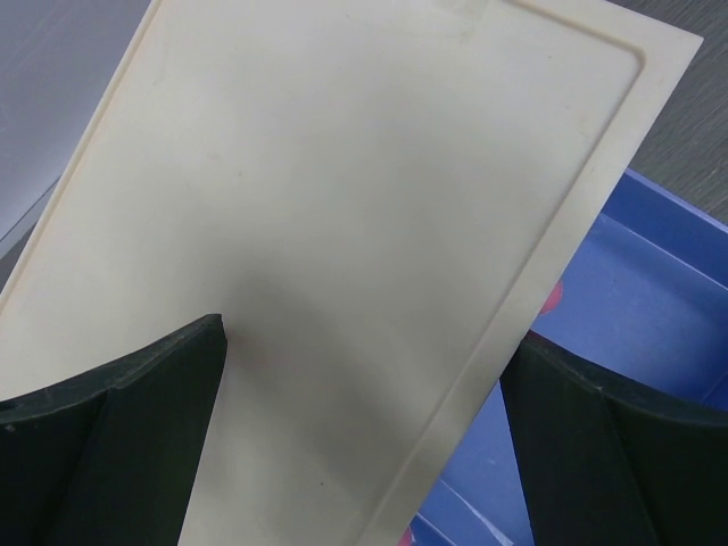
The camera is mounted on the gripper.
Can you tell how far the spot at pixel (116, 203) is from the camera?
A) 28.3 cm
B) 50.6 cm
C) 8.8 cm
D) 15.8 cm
D) 15.8 cm
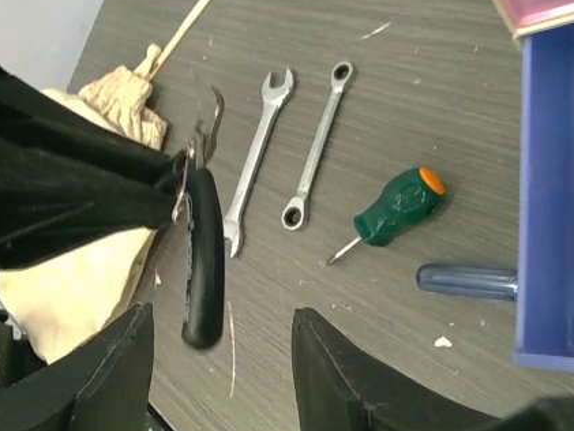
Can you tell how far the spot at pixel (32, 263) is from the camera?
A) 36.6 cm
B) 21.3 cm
B) 21.3 cm
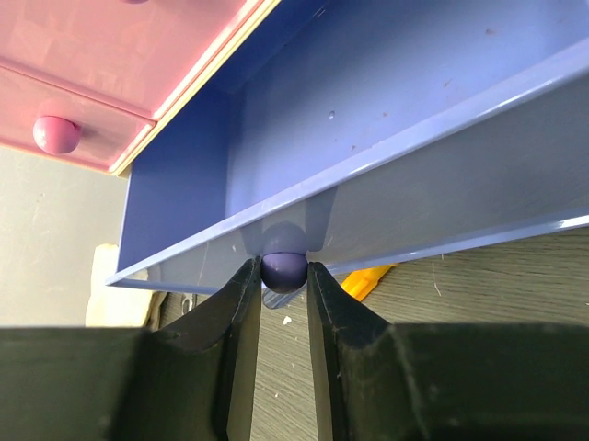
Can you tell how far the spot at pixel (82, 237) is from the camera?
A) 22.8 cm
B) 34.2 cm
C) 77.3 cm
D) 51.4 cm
C) 77.3 cm
